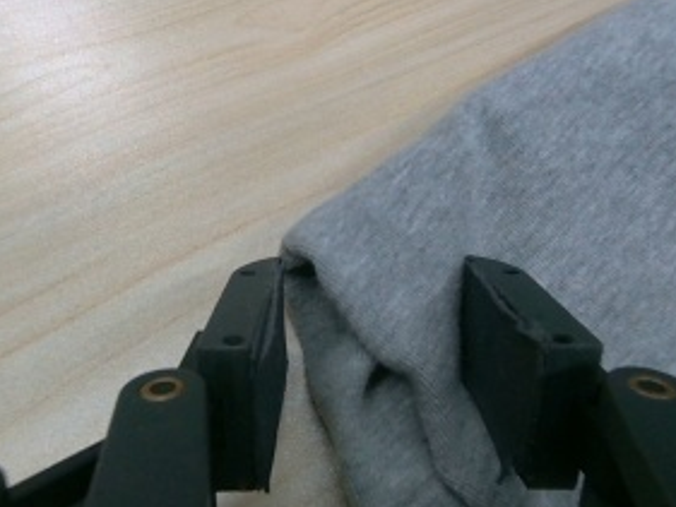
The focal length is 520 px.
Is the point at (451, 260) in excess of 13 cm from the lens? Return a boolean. False
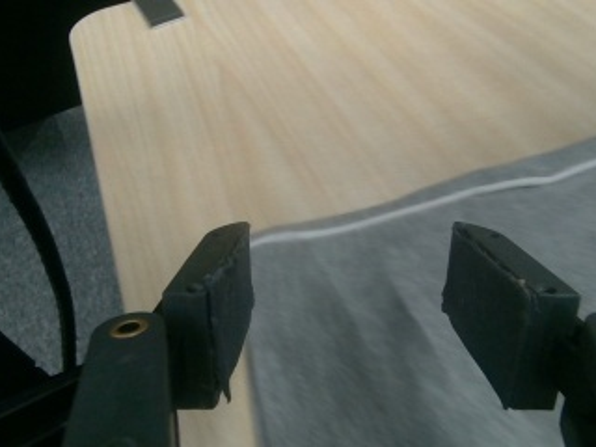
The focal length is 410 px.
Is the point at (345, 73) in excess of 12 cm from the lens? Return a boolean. True
